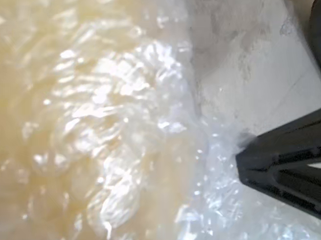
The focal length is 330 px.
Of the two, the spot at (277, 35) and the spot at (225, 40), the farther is the spot at (277, 35).
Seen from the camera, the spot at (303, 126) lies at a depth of 11.9 cm.
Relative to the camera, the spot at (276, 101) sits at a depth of 28.9 cm.
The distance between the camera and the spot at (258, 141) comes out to 13.0 cm.
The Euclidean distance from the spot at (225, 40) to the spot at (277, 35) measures 7.9 cm.
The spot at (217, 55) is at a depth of 25.0 cm.
